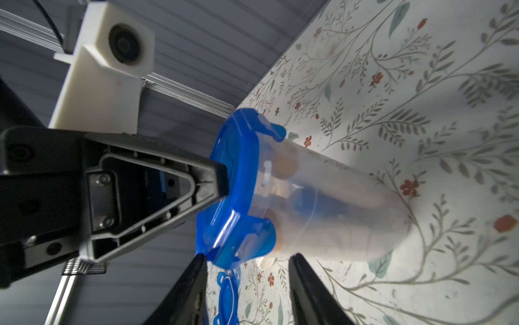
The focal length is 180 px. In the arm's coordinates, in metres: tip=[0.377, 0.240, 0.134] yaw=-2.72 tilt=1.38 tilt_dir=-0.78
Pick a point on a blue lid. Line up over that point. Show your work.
Blue lid: at (235, 237)
Going straight down, the gripper lands at: (252, 263)
Offset right in the image ~ 0.015 m (measured parallel to the ground, though from here the point appears left of the landing spot)
Offset up in the image ~ 0.005 m
Image right, in the arm's axes = (cos(yaw), sin(yaw)) = (cos(-2.72), sin(-2.72)) = (-0.912, -0.409)
Image up, in the arm's axes = (-sin(yaw), cos(yaw)) = (0.409, -0.912)
Move = offset right * image right + offset up * image up = 0.015 * (-0.912, -0.409) + 0.005 * (0.409, -0.912) = (-0.012, -0.011) m
Goal = tip + move = (0.377, 0.240) + (-0.012, -0.011) = (0.365, 0.229) m
Distance to move = sqrt((-0.012)**2 + (-0.011)**2) = 0.016 m
Already lined up (within 0.02 m)? 0.016 < 0.02, so yes
